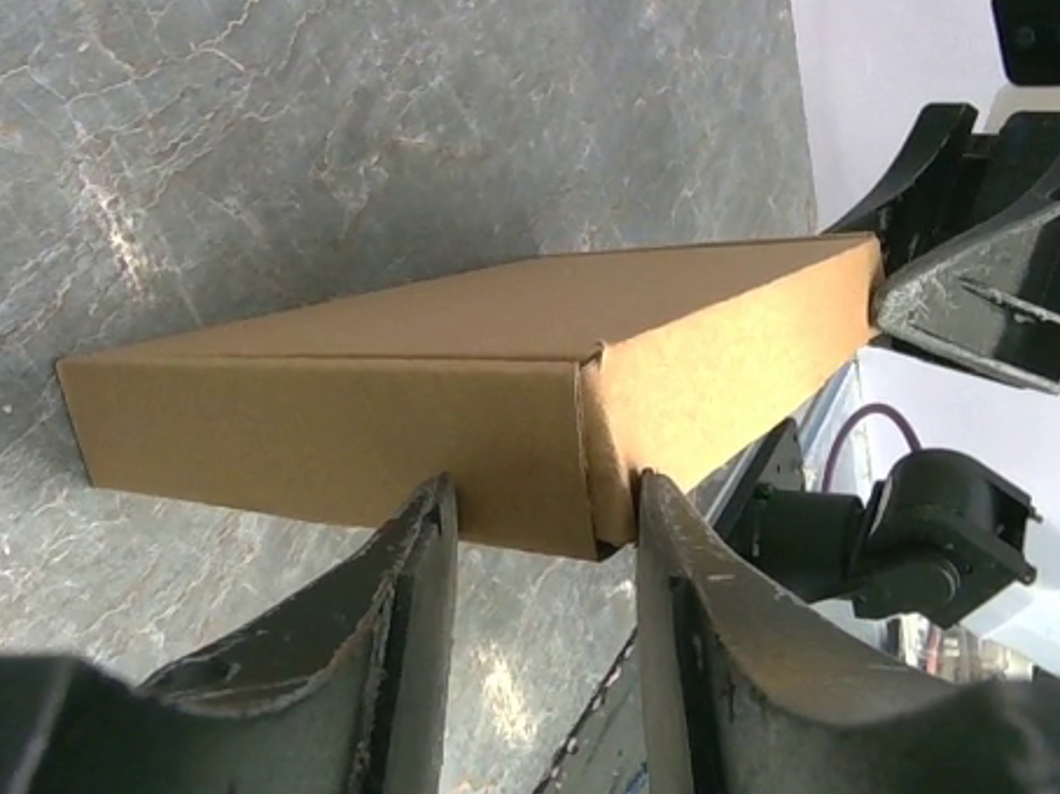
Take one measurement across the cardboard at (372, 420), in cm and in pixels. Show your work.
Actual span: about 16.8 cm
Edge pixels: (80, 440), (814, 390)
Apparent span = sqrt((814 - 80)^2 + (440 - 390)^2) = 736 px
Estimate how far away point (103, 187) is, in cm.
20.7
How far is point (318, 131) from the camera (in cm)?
26.4
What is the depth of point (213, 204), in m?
0.233
